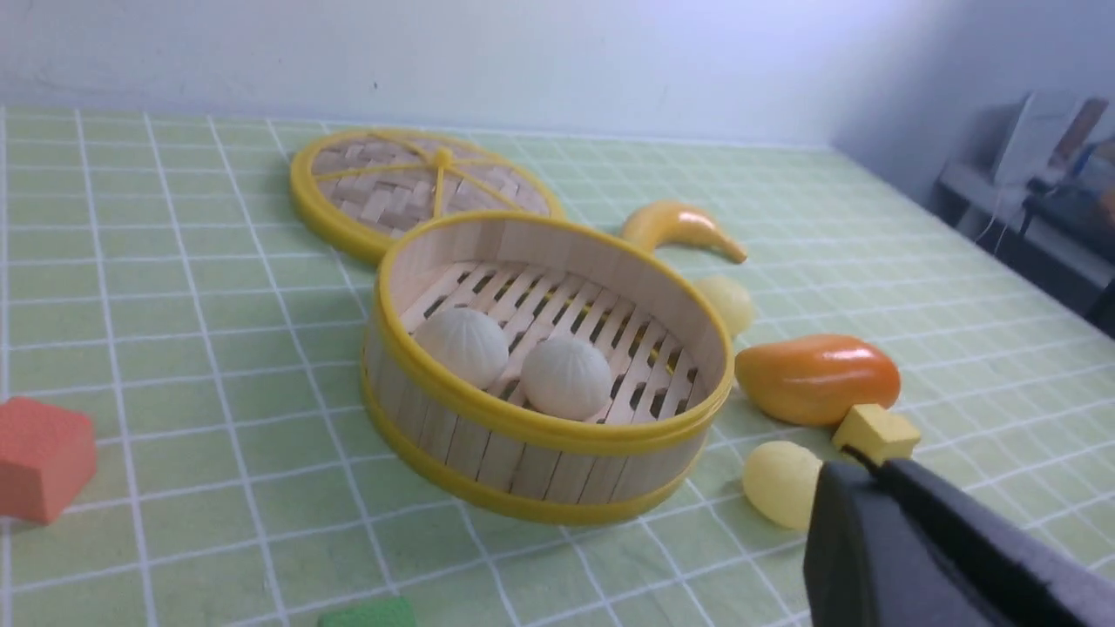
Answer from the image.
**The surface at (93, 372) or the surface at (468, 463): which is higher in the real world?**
It's the surface at (468, 463).

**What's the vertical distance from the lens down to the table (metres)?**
The camera is at 0.306 metres.

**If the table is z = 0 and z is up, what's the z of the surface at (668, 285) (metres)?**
It's 0.064 metres up.

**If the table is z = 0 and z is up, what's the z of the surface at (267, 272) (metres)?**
It's 0.000 metres up.

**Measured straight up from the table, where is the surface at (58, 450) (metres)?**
Its height is 0.033 metres.

